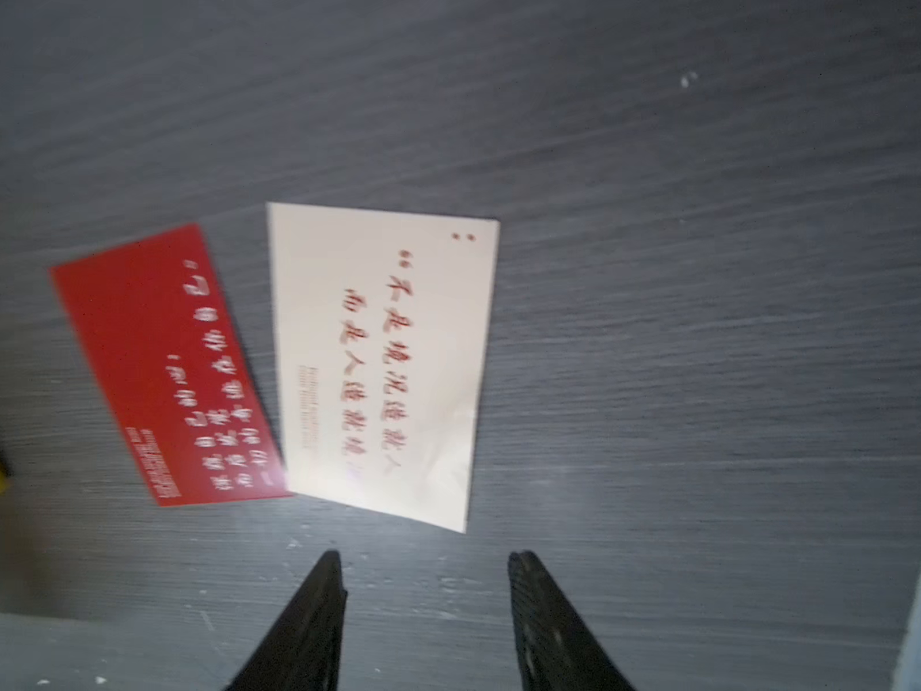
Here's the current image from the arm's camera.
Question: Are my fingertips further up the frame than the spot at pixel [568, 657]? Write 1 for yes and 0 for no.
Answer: 1

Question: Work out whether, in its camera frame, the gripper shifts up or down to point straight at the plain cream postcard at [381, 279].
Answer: up

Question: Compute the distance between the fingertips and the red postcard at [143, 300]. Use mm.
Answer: 197 mm

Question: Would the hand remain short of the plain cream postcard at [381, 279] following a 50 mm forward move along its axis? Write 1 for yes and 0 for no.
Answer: 1

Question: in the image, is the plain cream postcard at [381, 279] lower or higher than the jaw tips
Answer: higher

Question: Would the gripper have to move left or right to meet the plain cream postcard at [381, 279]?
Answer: left

